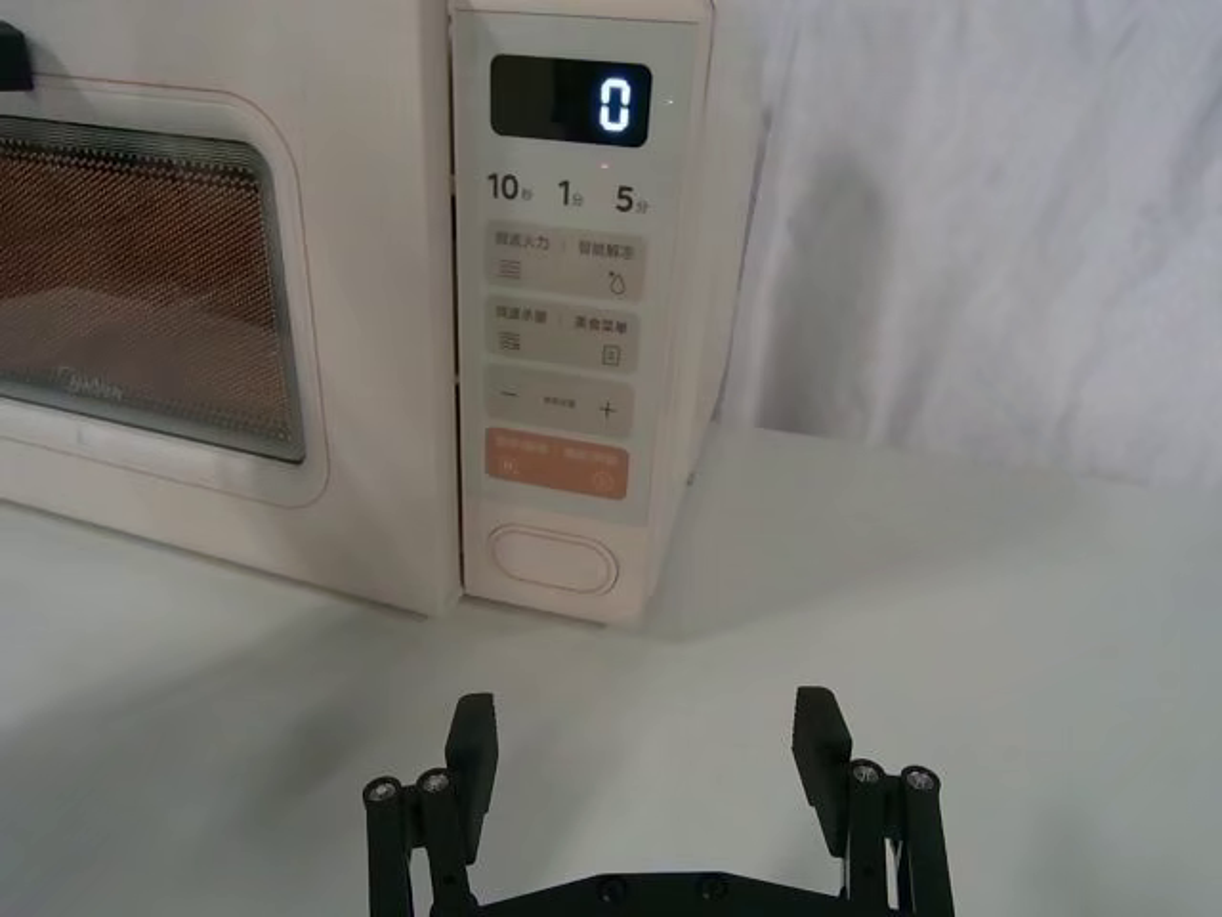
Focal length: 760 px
Q1. I'm curious how long the orange key near 556,465 is.
[a] 2.8 centimeters
[b] 1.4 centimeters
[c] 0.7 centimeters
[d] 5.8 centimeters
A1. [d] 5.8 centimeters

Q2. What is the real-world size of the button near 556,560 at its longest?
[a] 3.7 centimeters
[b] 5.6 centimeters
[c] 8.5 centimeters
[d] 2.5 centimeters
A2. [b] 5.6 centimeters

Q3. Checking: how far is the orange key near 556,465 from my camera right now?
[a] 130.4 centimeters
[b] 273.2 centimeters
[c] 29.7 centimeters
[d] 62.3 centimeters
A3. [c] 29.7 centimeters

